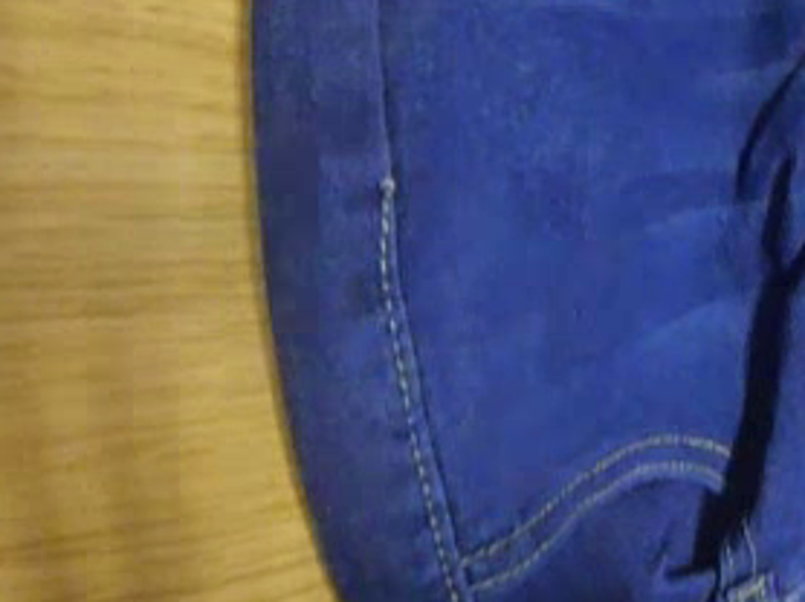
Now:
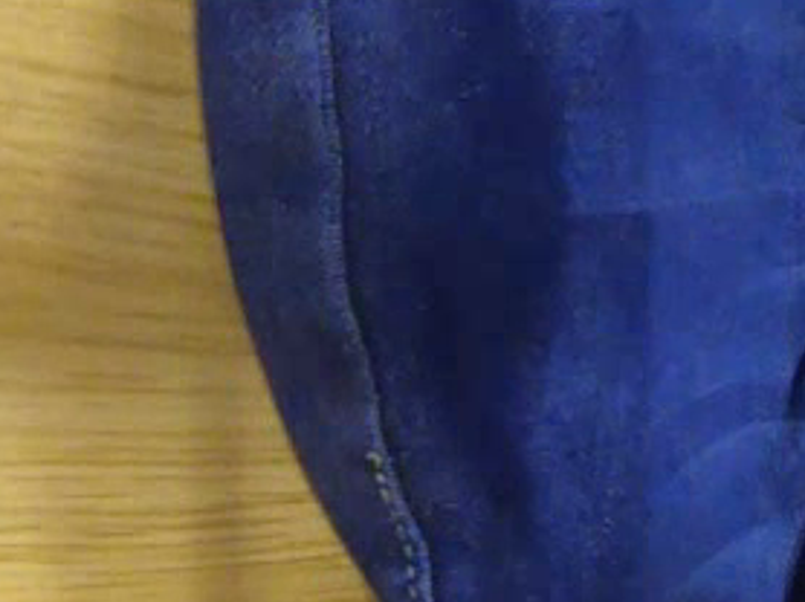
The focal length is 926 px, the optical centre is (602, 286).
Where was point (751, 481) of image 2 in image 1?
[708, 256]
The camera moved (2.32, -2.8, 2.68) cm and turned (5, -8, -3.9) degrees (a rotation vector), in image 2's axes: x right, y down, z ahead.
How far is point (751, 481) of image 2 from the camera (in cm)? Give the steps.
Same point in image 1: (708, 256)
Lens distortion: too large to triangulate
Depth by eye ~ 16.8 cm
